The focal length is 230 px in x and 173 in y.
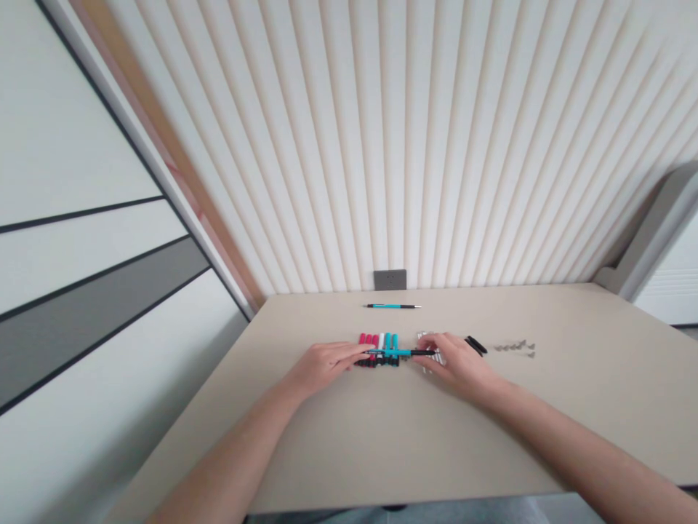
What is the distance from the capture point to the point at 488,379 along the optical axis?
0.294 metres

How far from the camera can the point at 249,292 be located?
698 mm

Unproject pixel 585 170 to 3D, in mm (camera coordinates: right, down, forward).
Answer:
(482, -250, 391)

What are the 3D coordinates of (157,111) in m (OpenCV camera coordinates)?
(-0.293, -0.313, 0.406)

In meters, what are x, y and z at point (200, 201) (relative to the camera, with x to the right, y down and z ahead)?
(-0.291, -0.162, 0.512)

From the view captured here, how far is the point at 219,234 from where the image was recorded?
0.565m

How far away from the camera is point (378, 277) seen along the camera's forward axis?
24.25 inches

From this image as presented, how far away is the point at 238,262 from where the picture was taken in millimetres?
624

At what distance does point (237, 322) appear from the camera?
2.205ft

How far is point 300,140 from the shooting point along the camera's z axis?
0.415 metres

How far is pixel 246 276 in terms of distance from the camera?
659mm

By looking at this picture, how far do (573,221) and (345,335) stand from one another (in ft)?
2.090

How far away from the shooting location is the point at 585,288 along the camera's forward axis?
1.860 feet
